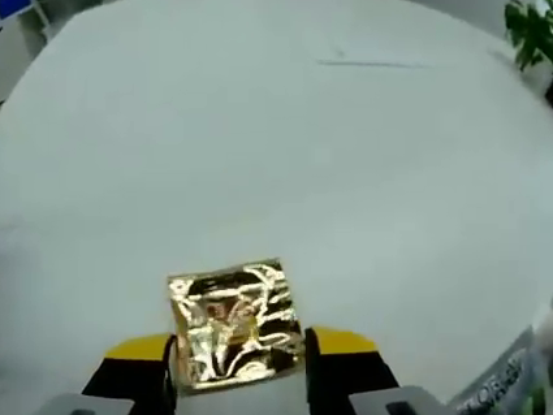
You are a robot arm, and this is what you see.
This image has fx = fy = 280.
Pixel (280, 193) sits 18.4 cm from the camera.
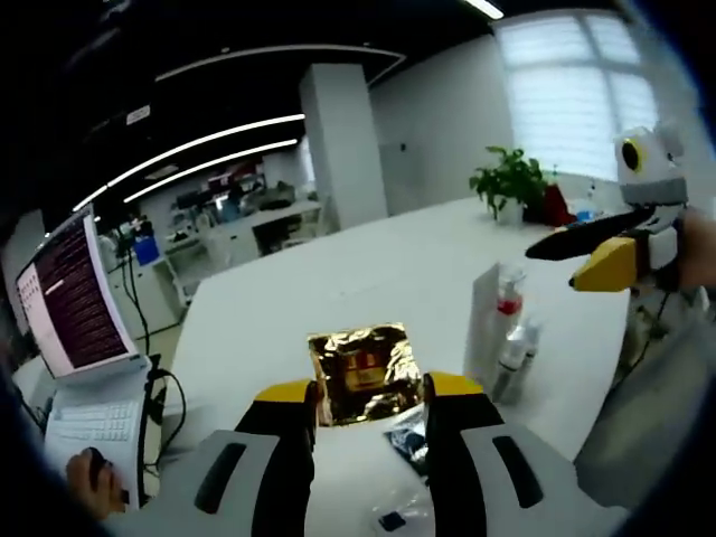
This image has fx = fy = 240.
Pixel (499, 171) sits 82.5 cm from the camera.
